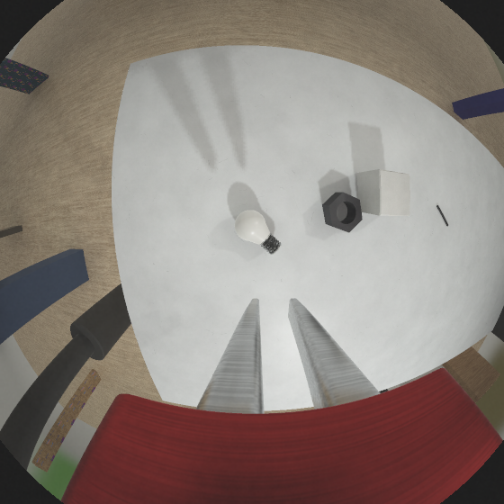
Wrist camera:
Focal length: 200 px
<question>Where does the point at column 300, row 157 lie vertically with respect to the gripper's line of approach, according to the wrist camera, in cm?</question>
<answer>up: 12.5</answer>
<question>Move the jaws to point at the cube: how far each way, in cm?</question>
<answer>right: 11.4, up: 9.1</answer>
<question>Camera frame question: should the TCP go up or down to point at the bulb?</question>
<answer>up</answer>
